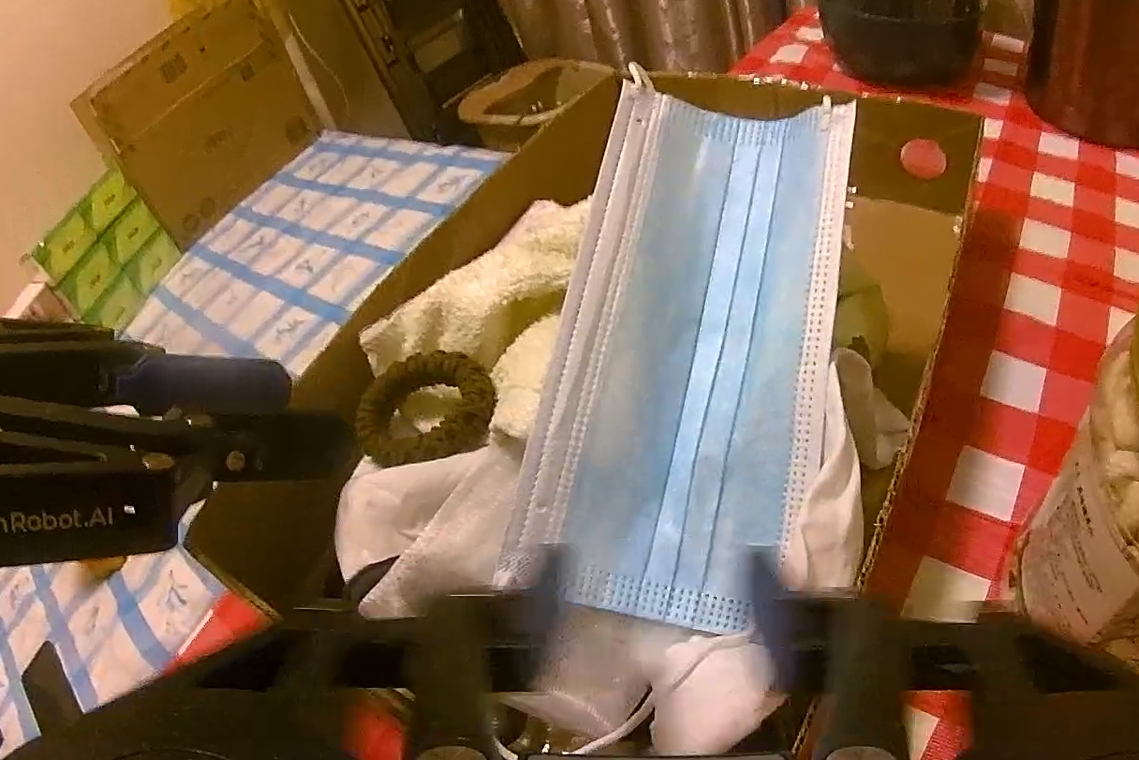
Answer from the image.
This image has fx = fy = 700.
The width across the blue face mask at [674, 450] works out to 7.9 cm.
